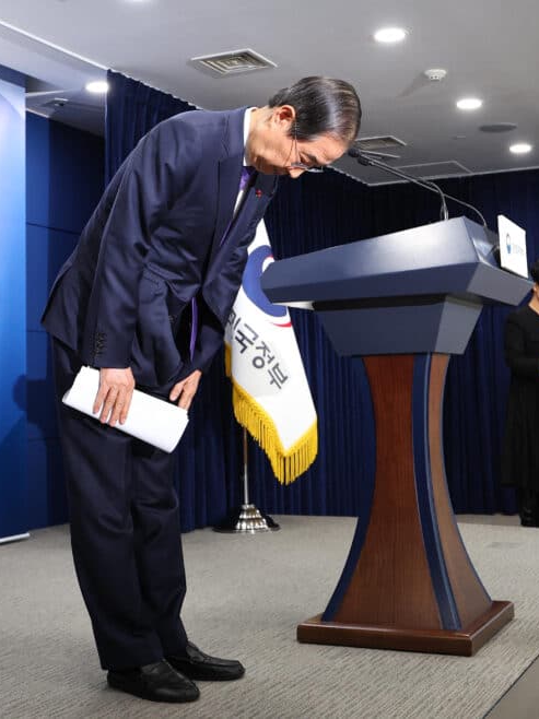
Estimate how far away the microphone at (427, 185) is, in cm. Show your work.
Opposite edges: (355, 146), (485, 225)
Real span across the view ≈ 38.4 cm
Span in pixels = √((485 − 355)² + (225 − 146)²) = 152 px
Focal length ≈ 950 px
Depth = focal length × real span ÷ span in pixels = 950 × 38.4 ÷ 152 = 240.0 cm
